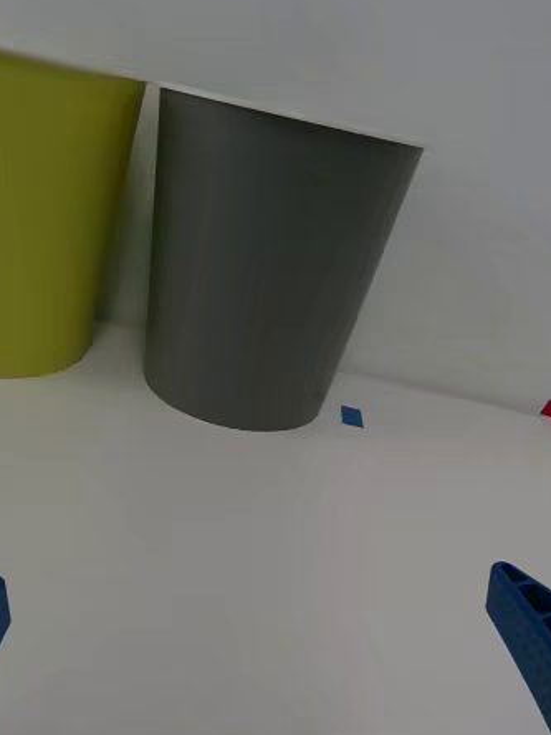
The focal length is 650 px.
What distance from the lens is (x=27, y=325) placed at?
0.478m

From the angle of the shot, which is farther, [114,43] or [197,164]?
[114,43]

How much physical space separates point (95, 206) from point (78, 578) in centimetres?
27.6

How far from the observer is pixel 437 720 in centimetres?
28.9

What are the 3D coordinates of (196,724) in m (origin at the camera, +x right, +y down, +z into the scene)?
(-0.032, 0.146, 0.257)

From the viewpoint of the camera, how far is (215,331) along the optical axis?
0.473 meters

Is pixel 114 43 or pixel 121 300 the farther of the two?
pixel 121 300

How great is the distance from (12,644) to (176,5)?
49.1 cm

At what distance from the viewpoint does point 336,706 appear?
28.2cm

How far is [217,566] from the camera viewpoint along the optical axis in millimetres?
349

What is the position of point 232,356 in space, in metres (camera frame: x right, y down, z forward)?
(-0.032, -0.008, 0.478)

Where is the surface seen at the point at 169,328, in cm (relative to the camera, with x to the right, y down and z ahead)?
(-8.1, -2.9, 49.6)

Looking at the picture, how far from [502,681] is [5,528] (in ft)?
0.881

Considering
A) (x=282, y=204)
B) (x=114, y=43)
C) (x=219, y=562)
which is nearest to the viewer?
(x=219, y=562)

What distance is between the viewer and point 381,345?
669mm

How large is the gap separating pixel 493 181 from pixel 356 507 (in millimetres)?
336

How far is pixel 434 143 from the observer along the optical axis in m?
0.583

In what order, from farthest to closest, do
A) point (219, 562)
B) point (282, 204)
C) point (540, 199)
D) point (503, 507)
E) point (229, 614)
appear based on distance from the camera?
point (540, 199) > point (503, 507) > point (282, 204) > point (219, 562) > point (229, 614)

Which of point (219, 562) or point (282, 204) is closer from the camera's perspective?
point (219, 562)

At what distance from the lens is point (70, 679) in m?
0.262

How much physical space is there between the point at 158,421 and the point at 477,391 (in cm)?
36.3

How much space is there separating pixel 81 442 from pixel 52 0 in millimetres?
365

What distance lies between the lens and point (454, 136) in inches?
22.89
